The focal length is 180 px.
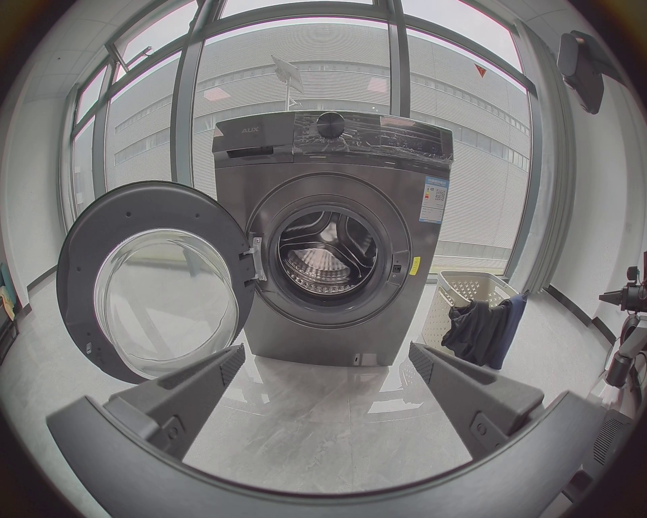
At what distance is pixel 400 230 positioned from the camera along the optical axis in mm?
408

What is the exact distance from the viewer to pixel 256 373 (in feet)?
1.95

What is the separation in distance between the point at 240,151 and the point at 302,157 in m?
0.15

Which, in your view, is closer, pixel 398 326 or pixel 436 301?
pixel 398 326

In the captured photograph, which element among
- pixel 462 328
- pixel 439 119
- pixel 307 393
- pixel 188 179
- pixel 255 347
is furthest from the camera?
pixel 188 179

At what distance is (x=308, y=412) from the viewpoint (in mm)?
469

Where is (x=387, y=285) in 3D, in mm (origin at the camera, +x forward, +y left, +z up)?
(474, -180, -75)

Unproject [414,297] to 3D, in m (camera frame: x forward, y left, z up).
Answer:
(0.477, -0.272, -0.116)

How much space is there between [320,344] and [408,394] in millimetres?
400

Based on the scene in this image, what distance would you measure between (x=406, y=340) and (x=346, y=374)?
363 millimetres

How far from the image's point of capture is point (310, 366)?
0.64 metres

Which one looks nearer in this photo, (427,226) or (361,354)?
(427,226)

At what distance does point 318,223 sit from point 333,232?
0.07 m

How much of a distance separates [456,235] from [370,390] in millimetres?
1297

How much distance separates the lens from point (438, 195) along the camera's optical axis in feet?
1.18

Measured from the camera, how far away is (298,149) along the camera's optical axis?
0.34 m

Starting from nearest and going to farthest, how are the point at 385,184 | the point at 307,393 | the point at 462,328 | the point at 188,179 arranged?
the point at 385,184 → the point at 462,328 → the point at 307,393 → the point at 188,179

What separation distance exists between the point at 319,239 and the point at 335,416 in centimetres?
66.9

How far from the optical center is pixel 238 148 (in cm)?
33.8

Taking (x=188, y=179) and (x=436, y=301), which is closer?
(x=436, y=301)

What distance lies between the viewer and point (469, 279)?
70.7cm

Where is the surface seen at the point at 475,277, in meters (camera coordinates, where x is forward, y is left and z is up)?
(0.702, -0.764, -0.095)

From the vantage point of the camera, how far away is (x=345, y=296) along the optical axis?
0.55 m
